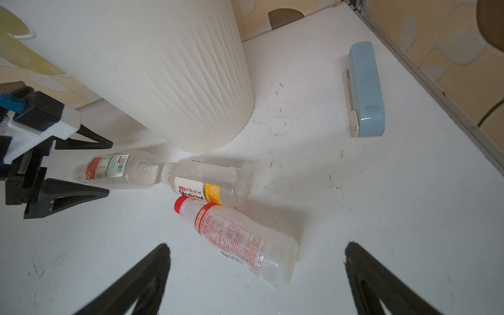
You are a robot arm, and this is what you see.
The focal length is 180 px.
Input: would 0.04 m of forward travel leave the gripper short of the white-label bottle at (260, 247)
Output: Yes.
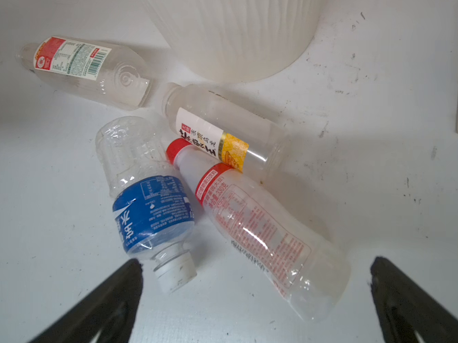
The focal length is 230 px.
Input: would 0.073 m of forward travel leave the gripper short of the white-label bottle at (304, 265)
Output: No.
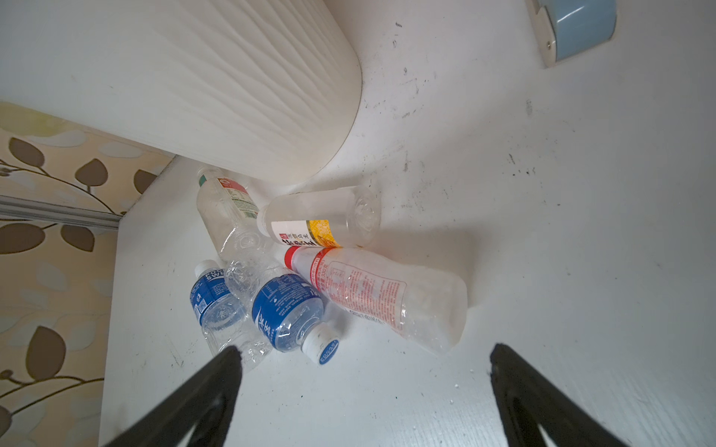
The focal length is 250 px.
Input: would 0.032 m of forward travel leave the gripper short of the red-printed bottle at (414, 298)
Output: Yes.
